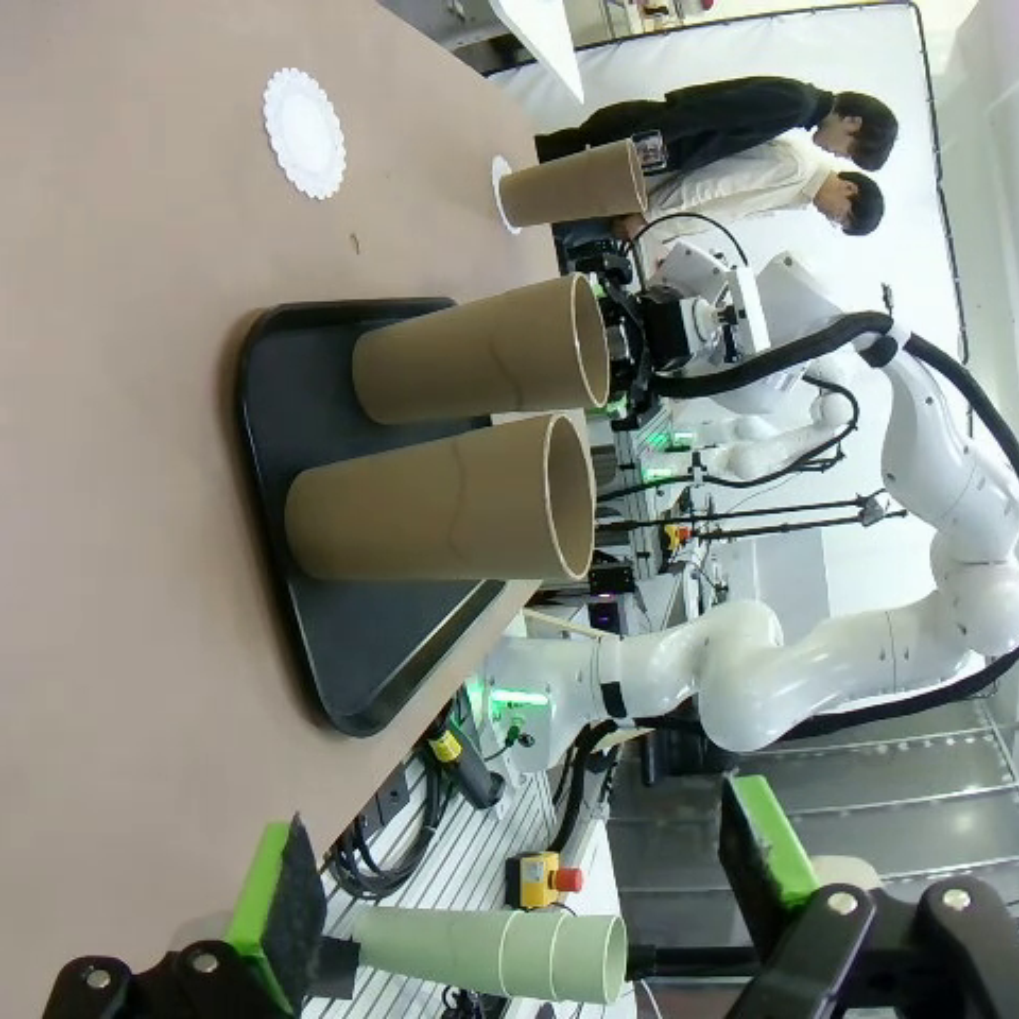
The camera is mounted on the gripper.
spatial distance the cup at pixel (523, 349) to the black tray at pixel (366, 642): 0.210 m
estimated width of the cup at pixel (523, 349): 0.071 m
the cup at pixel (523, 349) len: 0.167 m
